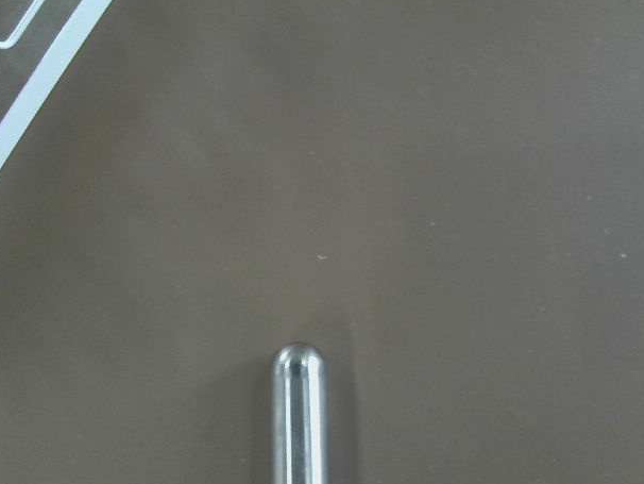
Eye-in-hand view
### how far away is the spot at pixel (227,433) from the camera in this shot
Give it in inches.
about 8.8 inches

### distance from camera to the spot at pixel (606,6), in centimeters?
about 22.6 centimeters

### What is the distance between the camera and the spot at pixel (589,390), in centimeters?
about 20.8 centimeters

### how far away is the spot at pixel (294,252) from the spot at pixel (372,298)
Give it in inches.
about 1.6 inches

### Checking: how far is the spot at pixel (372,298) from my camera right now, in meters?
about 0.224 meters

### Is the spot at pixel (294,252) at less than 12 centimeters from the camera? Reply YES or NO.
NO

